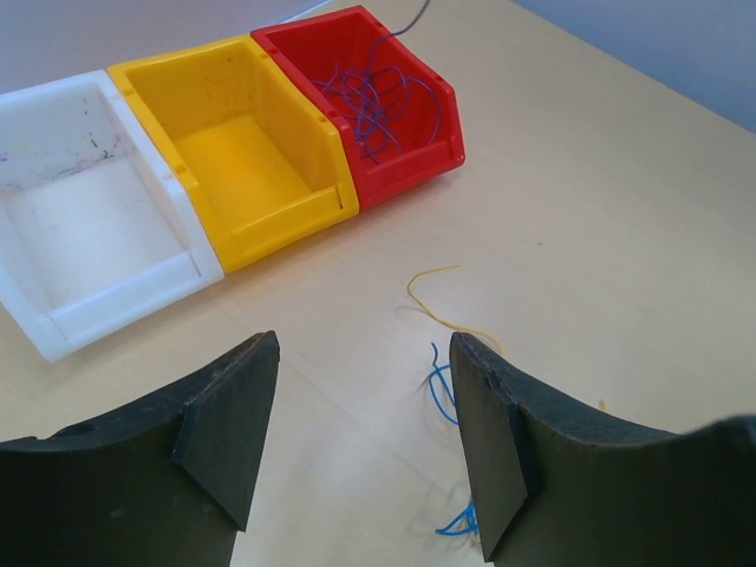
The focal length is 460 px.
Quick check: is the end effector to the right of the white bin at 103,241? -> Yes
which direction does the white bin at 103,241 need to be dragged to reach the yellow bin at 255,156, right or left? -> right
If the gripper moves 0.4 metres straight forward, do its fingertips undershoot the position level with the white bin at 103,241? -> No
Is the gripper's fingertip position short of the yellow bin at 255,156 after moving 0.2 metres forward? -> Yes
